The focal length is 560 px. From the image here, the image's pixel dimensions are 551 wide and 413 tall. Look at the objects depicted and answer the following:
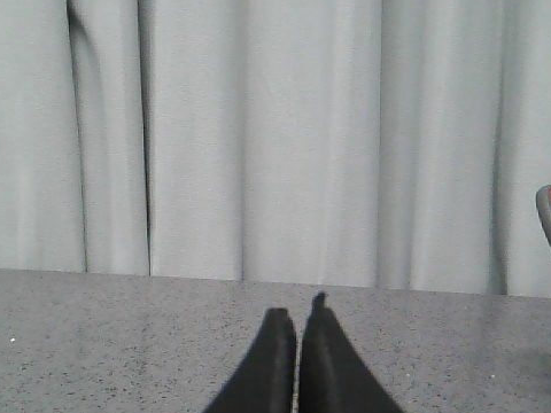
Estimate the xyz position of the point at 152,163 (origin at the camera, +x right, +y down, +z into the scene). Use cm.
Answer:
(-13.7, -4.8, 63.7)

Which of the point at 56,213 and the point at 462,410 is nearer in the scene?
the point at 462,410

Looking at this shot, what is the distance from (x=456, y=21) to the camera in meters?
0.587

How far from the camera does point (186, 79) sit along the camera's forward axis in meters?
0.612

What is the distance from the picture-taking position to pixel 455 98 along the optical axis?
61.2 cm

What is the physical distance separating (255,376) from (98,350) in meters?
0.442

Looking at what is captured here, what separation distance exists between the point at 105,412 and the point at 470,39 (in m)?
0.502

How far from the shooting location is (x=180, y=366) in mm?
468

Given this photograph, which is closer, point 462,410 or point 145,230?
point 462,410

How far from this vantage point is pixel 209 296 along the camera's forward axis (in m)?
0.613

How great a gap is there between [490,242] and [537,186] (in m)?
0.086

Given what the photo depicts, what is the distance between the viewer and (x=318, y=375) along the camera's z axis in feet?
0.286

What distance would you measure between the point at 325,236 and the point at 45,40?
0.368 m

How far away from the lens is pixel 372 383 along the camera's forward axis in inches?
3.29

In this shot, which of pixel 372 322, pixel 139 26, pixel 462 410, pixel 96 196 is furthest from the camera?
pixel 96 196

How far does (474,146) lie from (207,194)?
0.310m

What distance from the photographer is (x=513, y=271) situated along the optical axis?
2.198 ft

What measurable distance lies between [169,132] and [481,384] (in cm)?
39.8

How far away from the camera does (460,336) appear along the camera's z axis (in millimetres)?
547

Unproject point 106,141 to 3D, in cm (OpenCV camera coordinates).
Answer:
(-18.7, -7.2, 63.4)

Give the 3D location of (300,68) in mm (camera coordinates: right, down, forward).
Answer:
(28, -158, 641)

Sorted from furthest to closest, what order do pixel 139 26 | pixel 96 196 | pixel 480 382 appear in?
pixel 96 196, pixel 139 26, pixel 480 382

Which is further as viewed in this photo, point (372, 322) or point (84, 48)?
point (84, 48)
